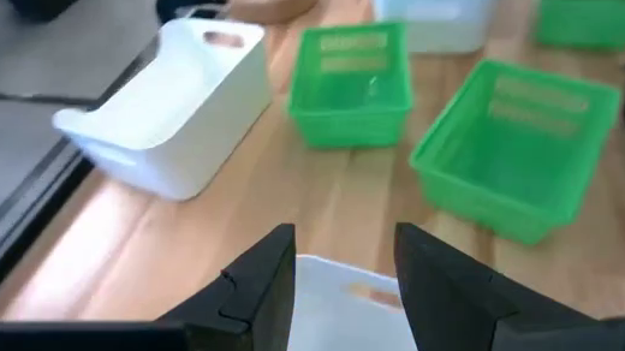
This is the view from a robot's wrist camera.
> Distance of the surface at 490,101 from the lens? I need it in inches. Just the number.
14.9
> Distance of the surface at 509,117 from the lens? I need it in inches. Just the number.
14.8
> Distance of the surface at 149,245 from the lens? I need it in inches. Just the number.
13.8
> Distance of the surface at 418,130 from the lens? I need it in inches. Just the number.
15.6
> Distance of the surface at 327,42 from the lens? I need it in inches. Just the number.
17.7
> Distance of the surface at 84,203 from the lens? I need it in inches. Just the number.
15.7
